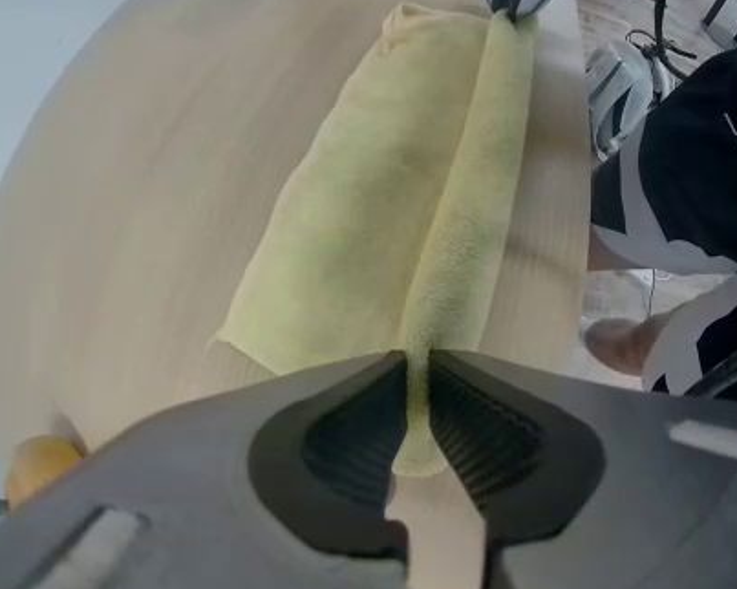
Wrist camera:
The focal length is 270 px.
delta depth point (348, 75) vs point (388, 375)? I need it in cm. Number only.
5.1
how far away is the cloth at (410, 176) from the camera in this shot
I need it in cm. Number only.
13.8
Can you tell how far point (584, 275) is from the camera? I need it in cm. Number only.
11.6
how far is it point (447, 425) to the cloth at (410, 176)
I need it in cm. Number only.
12.0
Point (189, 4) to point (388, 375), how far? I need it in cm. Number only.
54.0
